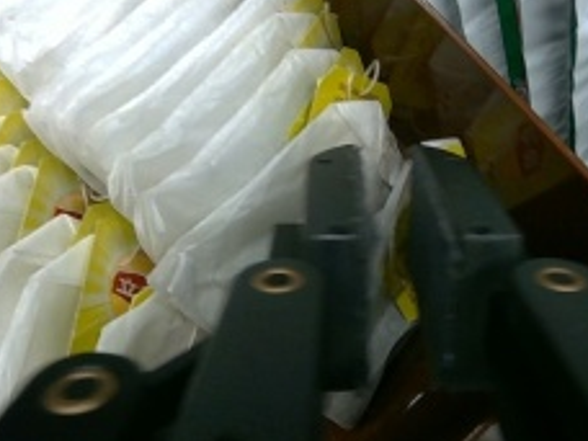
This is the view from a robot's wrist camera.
is the white-and-yellow tea bag @ [277, 210] closer than 3 in to the camera
(Y/N) -> N
is pixel [315, 91] closer than 5.8 in to the camera
(Y/N) -> Y
is pixel [406, 78] closer than 1.9 in to the camera
(Y/N) -> N
is pixel [269, 47] closer than 2.4 in to the camera
(Y/N) -> N
is pixel [318, 148] closer than 2.4 in to the camera
(Y/N) -> N
is pixel [462, 279] closer than 1.5 in to the camera
(Y/N) -> N
